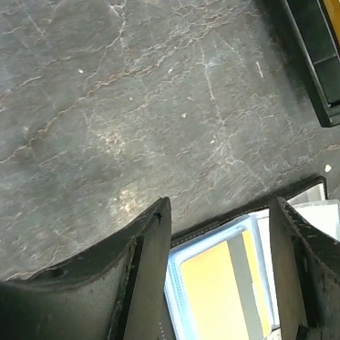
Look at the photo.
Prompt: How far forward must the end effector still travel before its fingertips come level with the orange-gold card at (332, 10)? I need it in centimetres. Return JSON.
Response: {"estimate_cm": 12.2}

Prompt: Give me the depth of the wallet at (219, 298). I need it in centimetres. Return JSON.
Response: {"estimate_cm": 23.1}

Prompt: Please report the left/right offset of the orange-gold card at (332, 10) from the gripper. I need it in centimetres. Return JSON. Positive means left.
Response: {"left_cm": -6.7}

